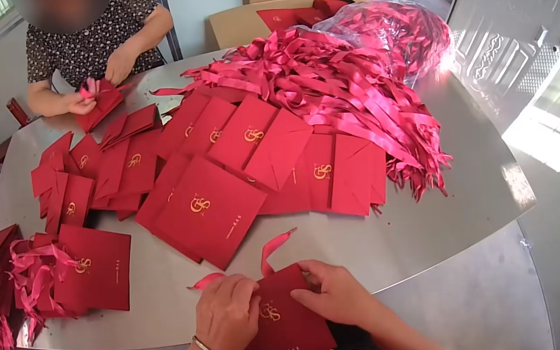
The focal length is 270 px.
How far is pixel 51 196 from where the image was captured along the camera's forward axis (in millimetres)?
428

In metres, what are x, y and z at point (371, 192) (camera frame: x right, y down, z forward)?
(0.157, 0.029, 0.444)

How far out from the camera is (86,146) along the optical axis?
509 millimetres

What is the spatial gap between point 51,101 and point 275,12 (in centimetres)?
87.6

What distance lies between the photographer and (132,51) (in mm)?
622

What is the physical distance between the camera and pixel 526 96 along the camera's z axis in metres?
0.962

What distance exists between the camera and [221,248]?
1.332 feet

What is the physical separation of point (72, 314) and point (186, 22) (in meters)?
1.262

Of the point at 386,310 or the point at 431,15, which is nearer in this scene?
the point at 386,310

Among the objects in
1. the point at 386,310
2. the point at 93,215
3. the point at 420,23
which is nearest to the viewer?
the point at 386,310

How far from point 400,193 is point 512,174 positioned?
0.365 metres

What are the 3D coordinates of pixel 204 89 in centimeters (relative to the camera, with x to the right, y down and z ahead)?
(-16.6, -19.2, 56.2)

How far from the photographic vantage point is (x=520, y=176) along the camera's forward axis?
1.615ft

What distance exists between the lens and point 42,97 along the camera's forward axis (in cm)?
58.8

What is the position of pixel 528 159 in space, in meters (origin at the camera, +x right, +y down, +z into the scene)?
(1.474, -0.129, 1.080)

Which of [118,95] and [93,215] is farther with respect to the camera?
[118,95]

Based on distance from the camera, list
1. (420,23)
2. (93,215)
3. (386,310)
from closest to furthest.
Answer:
(386,310)
(93,215)
(420,23)

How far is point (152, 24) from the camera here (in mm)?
696

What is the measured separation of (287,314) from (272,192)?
19.4 centimetres

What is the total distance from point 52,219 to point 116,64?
43.0 centimetres

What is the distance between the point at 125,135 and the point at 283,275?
402 mm

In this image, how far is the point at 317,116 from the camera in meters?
0.489
